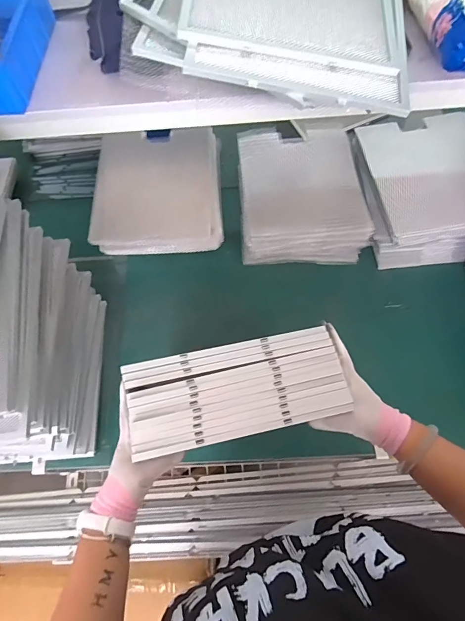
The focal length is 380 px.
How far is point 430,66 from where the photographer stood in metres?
0.542

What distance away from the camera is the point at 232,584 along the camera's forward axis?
283mm

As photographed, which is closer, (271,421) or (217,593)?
(217,593)

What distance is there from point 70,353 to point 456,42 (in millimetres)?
749

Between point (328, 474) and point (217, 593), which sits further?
point (328, 474)

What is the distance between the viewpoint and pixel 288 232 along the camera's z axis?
34.53 inches

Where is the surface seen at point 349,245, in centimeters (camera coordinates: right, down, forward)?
(27.6, -15.3, 89.5)

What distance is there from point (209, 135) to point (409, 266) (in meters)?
0.593

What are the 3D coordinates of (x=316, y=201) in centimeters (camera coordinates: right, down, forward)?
(19.9, -25.9, 90.0)

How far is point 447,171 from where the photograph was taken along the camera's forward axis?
0.961 metres

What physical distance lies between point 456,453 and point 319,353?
19.6 centimetres

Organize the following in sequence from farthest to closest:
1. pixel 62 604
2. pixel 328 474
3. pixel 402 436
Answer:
pixel 328 474 → pixel 402 436 → pixel 62 604

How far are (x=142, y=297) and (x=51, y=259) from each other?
289 millimetres

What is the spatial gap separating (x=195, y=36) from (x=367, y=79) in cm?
21.9

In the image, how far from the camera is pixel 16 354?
51.6 centimetres

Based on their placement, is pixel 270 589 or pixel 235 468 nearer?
pixel 270 589

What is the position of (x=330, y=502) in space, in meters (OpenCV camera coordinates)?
(0.227, 0.443, 0.876)

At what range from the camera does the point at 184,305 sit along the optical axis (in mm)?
967

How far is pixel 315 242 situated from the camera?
893 millimetres

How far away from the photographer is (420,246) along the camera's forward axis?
880 millimetres

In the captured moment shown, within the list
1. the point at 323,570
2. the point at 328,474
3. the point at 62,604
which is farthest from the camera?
the point at 328,474

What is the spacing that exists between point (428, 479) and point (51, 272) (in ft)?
2.129

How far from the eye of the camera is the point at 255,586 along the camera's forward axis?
27.7 cm
